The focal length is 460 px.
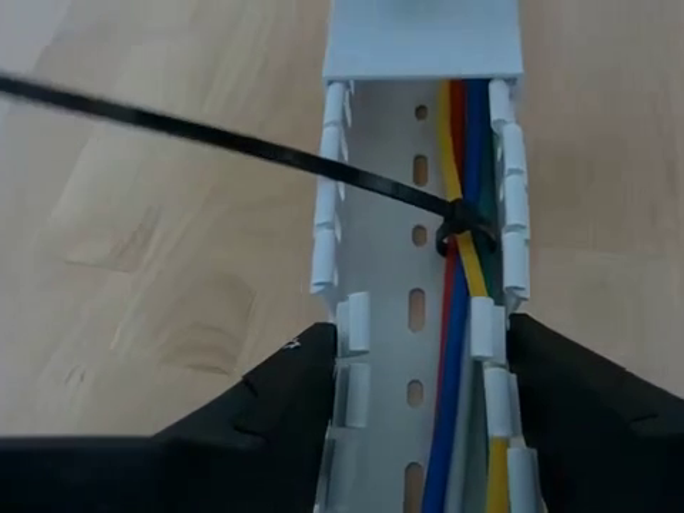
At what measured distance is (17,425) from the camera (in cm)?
14.9

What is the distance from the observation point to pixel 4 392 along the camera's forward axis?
0.507 ft

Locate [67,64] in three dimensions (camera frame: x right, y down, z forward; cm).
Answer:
(-12.2, -8.6, 21.4)

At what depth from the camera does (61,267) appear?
17.1 centimetres

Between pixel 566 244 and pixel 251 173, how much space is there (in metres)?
0.113

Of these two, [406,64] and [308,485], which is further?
[406,64]

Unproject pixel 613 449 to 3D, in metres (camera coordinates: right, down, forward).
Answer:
(0.038, 0.027, 0.061)

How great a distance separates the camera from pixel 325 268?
0.103m

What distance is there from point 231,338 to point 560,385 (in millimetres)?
104

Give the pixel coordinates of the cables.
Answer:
[465, 356]

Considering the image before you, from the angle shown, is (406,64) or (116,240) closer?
(406,64)

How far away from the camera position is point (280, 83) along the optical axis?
19.0 centimetres

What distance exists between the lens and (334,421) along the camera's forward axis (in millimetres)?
96

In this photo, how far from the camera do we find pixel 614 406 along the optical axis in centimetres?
6.1

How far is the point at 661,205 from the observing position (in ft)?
0.469

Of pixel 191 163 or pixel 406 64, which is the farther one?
pixel 191 163

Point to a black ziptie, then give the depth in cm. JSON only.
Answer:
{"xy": [465, 228], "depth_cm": 12.1}

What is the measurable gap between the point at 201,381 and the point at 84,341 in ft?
0.146

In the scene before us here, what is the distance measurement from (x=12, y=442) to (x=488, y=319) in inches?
3.23
